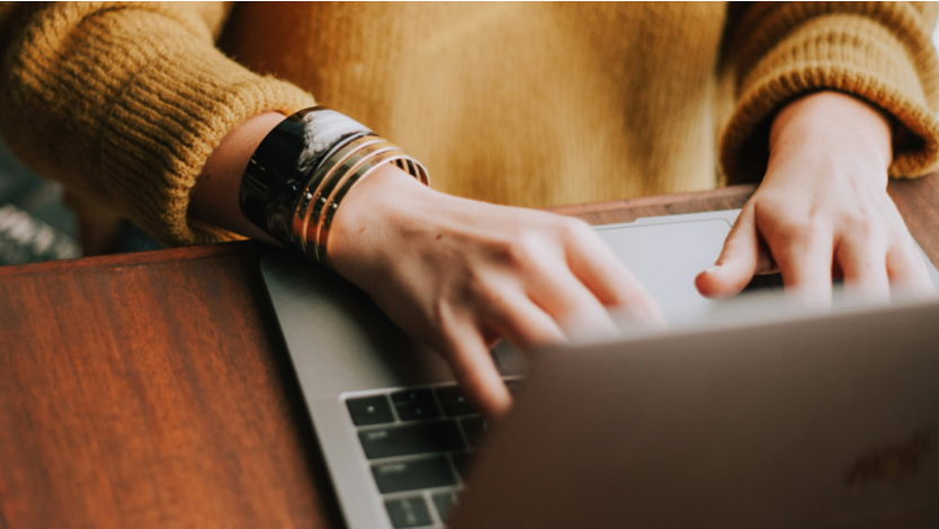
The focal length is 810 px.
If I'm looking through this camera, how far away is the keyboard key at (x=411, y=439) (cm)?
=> That's 28.6 centimeters.
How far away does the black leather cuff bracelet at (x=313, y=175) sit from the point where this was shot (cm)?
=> 34.6 centimeters from the camera.
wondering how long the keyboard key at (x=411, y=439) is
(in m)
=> close to 0.035 meters
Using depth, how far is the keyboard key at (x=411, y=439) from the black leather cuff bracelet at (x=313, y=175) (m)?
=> approx 0.126 meters
